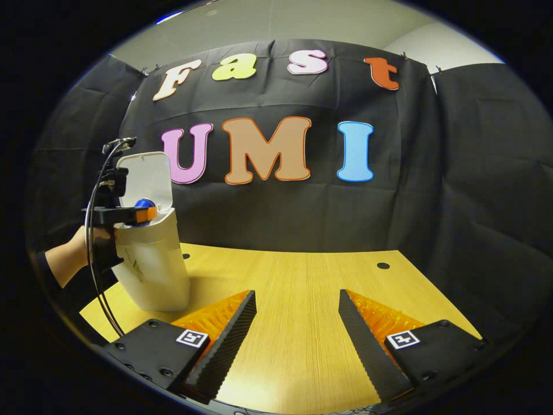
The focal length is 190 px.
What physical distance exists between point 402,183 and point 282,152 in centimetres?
52.4

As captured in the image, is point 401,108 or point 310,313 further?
point 401,108

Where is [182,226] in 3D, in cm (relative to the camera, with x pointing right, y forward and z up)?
(-46.3, 84.5, -9.1)

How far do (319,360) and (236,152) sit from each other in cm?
80.2

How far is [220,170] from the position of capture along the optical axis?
76.1 cm

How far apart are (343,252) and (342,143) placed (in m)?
0.527

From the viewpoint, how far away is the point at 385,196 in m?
0.704

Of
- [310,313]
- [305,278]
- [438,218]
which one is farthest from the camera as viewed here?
[438,218]

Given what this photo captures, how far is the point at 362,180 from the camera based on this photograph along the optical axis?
0.704 metres

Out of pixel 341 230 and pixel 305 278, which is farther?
pixel 341 230

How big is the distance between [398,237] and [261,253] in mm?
630

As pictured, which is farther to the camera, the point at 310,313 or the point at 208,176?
the point at 208,176

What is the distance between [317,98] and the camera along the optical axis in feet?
2.121

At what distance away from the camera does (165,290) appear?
0.367m

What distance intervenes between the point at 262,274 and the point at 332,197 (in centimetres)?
42.6

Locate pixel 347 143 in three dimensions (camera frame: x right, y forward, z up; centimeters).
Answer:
(26.9, 67.6, 29.5)

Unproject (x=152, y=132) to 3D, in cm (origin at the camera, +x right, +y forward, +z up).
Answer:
(-62.1, 72.2, 43.6)

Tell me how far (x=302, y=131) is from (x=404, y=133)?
0.445 m

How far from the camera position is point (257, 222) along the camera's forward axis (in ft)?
2.627

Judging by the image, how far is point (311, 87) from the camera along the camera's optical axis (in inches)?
25.17

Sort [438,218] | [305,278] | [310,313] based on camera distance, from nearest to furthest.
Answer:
[310,313] < [305,278] < [438,218]

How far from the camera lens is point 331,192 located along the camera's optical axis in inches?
28.81

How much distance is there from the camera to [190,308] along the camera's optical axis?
40.7 centimetres
